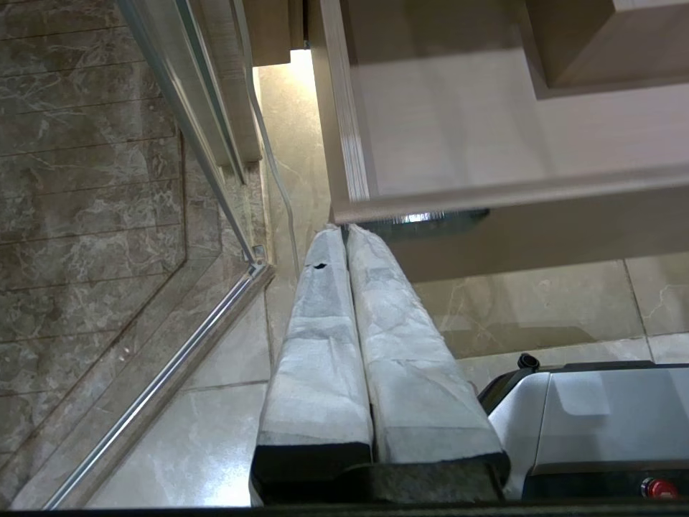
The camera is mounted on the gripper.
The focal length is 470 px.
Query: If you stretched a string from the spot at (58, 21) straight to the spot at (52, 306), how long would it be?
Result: around 20.4 inches
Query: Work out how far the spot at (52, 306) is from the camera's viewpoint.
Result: around 25.0 inches
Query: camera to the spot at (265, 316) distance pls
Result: around 27.0 inches
